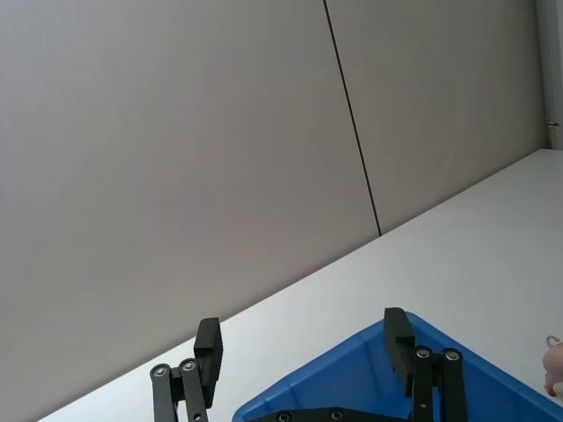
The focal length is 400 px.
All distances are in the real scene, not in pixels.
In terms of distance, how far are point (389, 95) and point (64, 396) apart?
58.6 centimetres

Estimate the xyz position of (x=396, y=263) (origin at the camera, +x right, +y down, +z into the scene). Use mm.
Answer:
(160, 73, 564)

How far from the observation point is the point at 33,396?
0.45m

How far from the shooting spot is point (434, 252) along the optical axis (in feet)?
1.84

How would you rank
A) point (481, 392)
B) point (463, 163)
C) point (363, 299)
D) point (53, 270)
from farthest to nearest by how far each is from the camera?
point (463, 163)
point (363, 299)
point (53, 270)
point (481, 392)

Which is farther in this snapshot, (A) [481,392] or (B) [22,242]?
(B) [22,242]

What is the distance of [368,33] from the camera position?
57.0 cm

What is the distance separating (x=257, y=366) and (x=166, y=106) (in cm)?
31.5

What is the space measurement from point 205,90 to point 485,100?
0.50m

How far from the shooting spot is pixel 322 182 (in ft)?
1.91

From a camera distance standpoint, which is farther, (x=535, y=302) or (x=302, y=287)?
(x=302, y=287)

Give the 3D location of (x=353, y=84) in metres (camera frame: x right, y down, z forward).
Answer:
(0.105, -0.185, 0.576)

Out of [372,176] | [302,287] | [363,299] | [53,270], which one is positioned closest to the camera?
[53,270]

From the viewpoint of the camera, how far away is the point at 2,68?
390 millimetres

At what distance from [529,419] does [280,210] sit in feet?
1.21

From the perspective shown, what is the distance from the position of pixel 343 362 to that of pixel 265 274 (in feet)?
0.84

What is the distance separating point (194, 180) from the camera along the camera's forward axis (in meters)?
0.50

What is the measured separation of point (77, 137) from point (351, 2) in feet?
1.32

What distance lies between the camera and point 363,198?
0.62m

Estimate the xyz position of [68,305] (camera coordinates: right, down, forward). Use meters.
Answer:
(-0.239, 0.106, 0.450)

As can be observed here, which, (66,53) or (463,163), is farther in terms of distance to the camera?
(463,163)

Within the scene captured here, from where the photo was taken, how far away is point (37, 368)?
17.56 inches

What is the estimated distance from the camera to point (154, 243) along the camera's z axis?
48.5 cm
